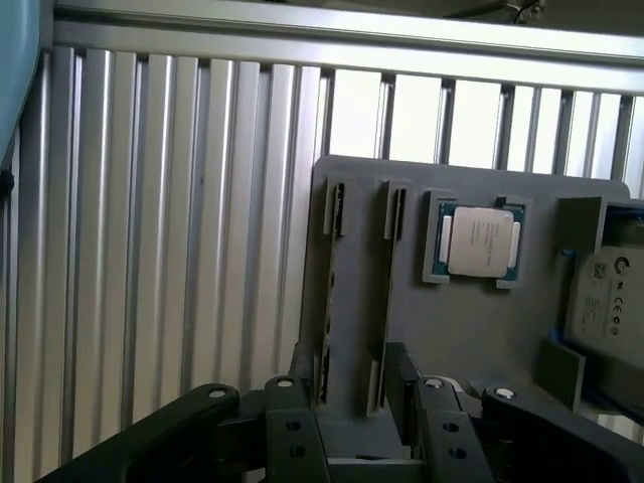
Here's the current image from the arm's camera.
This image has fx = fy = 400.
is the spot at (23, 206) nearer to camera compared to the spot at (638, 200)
no
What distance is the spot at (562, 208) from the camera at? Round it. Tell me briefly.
About 0.25 meters from the camera.
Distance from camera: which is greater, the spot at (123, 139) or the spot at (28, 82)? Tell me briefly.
It's the spot at (123, 139).
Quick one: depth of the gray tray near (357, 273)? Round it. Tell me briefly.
That's 0.26 meters.
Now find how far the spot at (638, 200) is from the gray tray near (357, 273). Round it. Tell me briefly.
Best guess: 0.17 meters.
